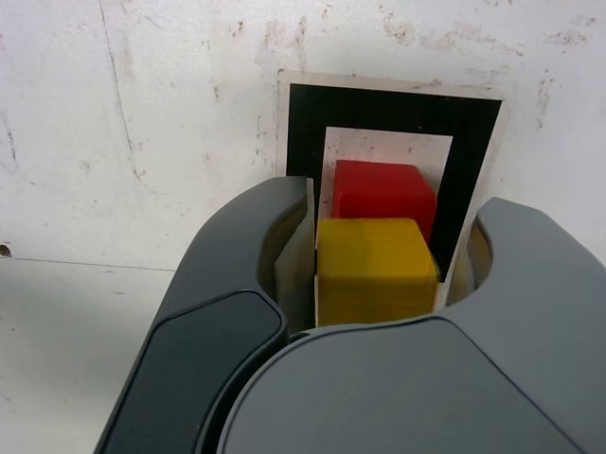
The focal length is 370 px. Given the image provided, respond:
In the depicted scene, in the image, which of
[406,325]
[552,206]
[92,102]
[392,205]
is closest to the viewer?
[406,325]

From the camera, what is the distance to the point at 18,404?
0.292 m

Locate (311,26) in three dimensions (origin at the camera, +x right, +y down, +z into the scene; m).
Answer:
(0.005, -0.084, 0.154)

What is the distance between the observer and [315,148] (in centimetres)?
18.2

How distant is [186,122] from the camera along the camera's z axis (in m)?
0.177

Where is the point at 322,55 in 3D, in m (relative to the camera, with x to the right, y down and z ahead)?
(0.010, -0.075, 0.160)

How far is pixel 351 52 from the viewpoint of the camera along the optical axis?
0.522ft

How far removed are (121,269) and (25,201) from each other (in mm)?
62

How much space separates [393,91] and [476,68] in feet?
0.121

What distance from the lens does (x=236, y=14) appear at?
0.153m

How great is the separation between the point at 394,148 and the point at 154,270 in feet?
0.505

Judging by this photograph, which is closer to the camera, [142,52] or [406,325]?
[406,325]

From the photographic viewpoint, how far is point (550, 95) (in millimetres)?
166

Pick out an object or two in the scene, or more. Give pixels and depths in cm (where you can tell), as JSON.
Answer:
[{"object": "red cube", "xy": [383, 188], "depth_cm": 15.4}, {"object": "yellow cube", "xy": [378, 270]}]

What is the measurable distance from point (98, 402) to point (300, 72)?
29.1 cm

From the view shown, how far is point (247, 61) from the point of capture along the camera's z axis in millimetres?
162

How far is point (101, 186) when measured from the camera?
0.195m
